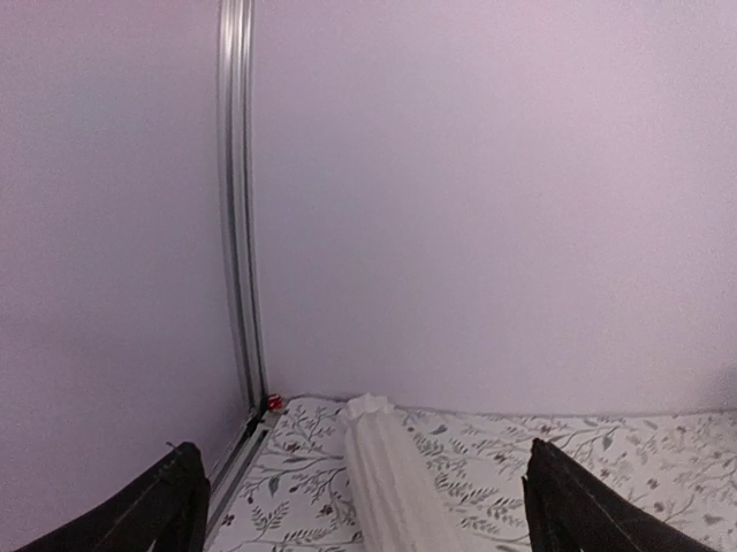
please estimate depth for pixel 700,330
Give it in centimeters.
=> ~42.2 cm
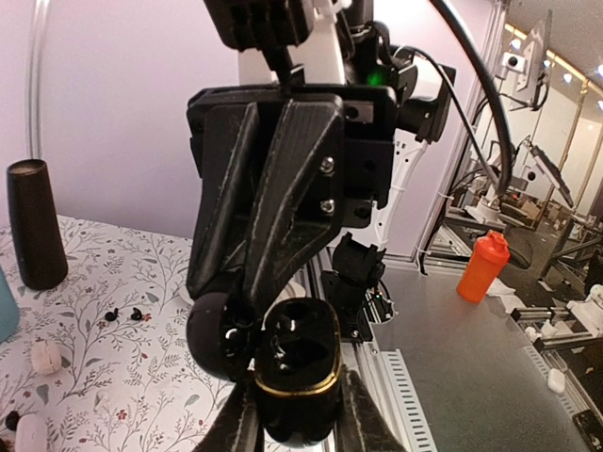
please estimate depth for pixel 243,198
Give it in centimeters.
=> ~11.2 cm
